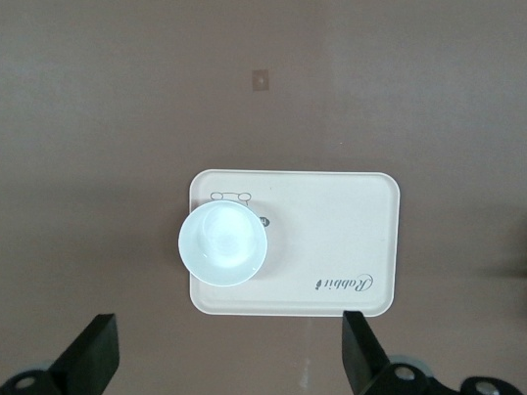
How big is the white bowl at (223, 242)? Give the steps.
Actual size ≈ 11.9 cm
Edge pixels: (183, 223), (262, 262)
Apparent size = √((262 - 183)² + (262 - 223)²) = 88 px
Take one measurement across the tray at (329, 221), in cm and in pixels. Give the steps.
Actual size ≈ 21.9 cm
Edge pixels: (292, 314), (295, 171)
Apparent size = √((295 - 292)² + (314 - 171)²) = 143 px
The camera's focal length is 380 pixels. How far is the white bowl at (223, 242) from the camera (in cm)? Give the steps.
Distance from the camera = focal length × actual size / apparent size = 380 × 11.9 / 88 = 51.4 cm
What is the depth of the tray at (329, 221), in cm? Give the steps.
Distance from the camera = focal length × actual size / apparent size = 380 × 21.9 / 143 = 58.2 cm
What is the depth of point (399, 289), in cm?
57.5
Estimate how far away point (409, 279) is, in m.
0.573
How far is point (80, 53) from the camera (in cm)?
54.0
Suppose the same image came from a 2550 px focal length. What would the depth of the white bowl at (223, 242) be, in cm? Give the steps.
Distance from the camera = focal length × actual size / apparent size = 2550 × 11.9 / 88 = 344.8 cm
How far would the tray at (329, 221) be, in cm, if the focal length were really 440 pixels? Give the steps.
Distance from the camera = focal length × actual size / apparent size = 440 × 21.9 / 143 = 67.4 cm
